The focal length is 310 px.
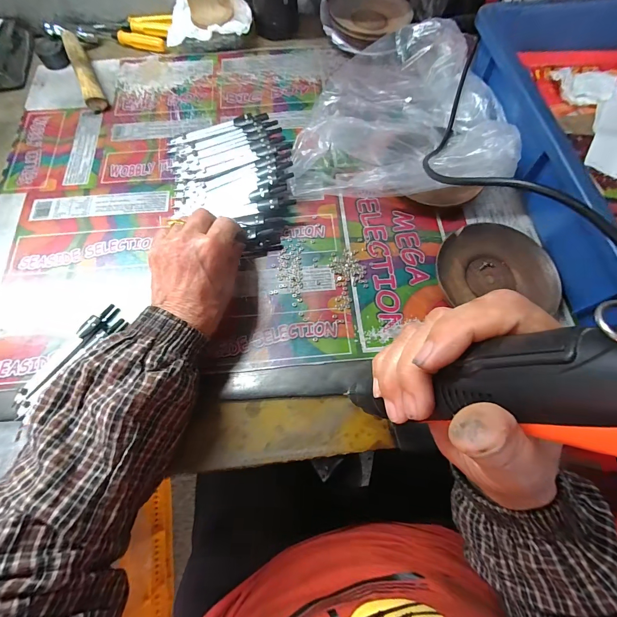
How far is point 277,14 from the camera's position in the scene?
43.7 cm

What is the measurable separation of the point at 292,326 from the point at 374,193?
0.586ft

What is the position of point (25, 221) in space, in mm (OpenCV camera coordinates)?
(-318, -98, 352)

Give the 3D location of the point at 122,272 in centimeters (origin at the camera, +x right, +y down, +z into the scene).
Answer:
(-19.8, -3.8, 33.3)

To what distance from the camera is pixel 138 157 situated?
388 mm

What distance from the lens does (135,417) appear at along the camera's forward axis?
208 millimetres

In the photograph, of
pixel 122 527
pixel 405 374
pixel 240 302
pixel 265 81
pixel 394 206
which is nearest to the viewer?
pixel 405 374

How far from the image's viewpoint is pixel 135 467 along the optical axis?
218 mm

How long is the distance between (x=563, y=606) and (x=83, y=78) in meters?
0.685

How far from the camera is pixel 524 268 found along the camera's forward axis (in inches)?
12.45

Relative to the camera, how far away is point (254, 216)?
32.9 cm

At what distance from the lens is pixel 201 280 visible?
0.248m

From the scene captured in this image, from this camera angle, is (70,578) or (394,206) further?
(394,206)

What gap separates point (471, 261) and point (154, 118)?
1.407ft

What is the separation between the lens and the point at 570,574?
0.169 m

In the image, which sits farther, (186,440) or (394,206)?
(394,206)

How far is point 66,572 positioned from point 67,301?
23.3cm

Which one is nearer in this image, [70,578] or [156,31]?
[70,578]

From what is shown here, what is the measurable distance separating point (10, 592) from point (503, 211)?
0.494 m

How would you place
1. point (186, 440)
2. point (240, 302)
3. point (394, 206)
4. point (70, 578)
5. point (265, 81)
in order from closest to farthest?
1. point (70, 578)
2. point (186, 440)
3. point (240, 302)
4. point (394, 206)
5. point (265, 81)

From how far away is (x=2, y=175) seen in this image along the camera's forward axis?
14.80 inches

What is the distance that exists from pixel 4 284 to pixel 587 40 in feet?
2.489

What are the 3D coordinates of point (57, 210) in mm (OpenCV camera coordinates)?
(-288, -113, 359)
